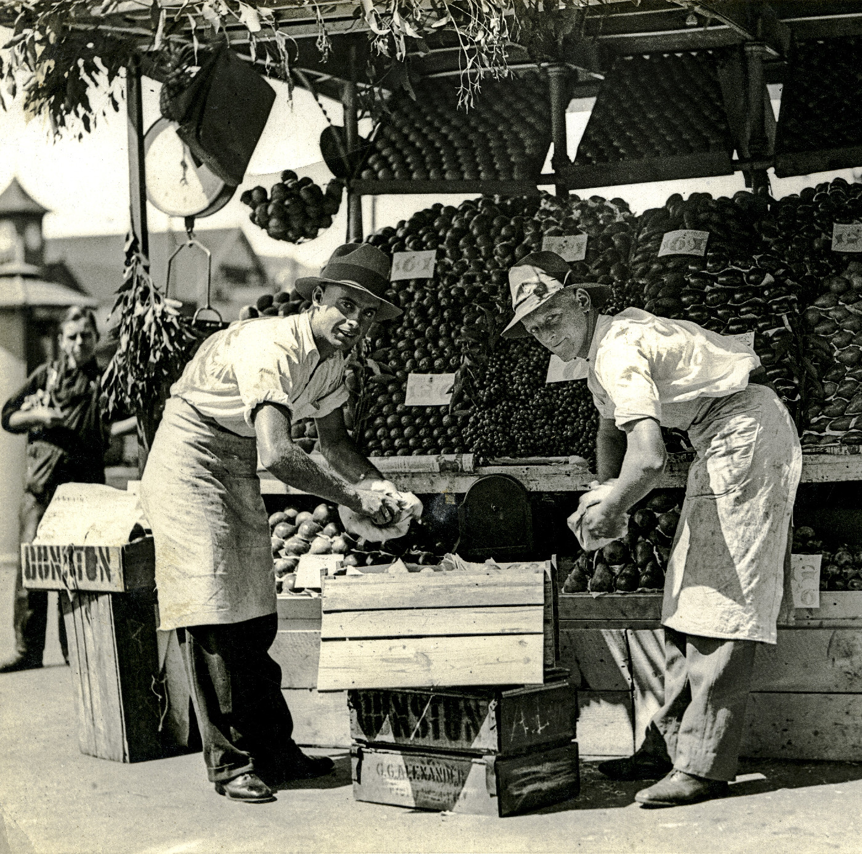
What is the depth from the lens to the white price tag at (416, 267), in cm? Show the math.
Edge pixels: (391, 267), (435, 263)
Physical size parallel to the image plane ≈ 20.8 cm
Size in the image = √((435 − 391)² + (267 − 263)²) = 44 px
Focal length ≈ 1110 px
Depth = focal length × physical size / size in the image = 1110 × 20.8 / 44 = 524.7 cm
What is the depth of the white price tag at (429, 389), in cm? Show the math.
Edge pixels: (406, 383), (454, 383)
Physical size parallel to the image plane ≈ 21.4 cm
Size in the image = 454 − 406 = 48 px
Depth = focal length × physical size / size in the image = 1110 × 21.4 / 48 = 494.9 cm
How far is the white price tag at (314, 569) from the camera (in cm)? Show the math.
Edge pixels: (297, 567), (341, 567)
Physical size parallel to the image plane ≈ 19.3 cm
Size in the image = 341 − 297 = 44 px
Depth = focal length × physical size / size in the image = 1110 × 19.3 / 44 = 486.9 cm
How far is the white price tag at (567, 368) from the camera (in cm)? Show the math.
Edge pixels: (548, 368), (588, 368)
Physical size parallel to the image plane ≈ 17.5 cm
Size in the image = 588 − 548 = 40 px
Depth = focal length × physical size / size in the image = 1110 × 17.5 / 40 = 485.6 cm
